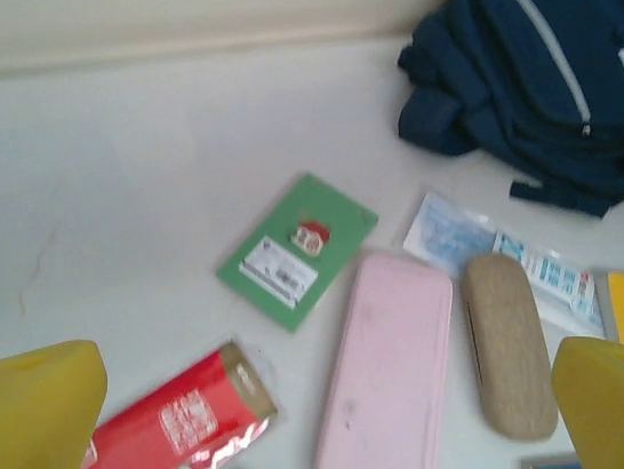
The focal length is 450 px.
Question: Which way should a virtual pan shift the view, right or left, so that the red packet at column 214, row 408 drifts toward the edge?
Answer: Right.

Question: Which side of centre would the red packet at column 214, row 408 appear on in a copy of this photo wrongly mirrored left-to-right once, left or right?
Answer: Right.

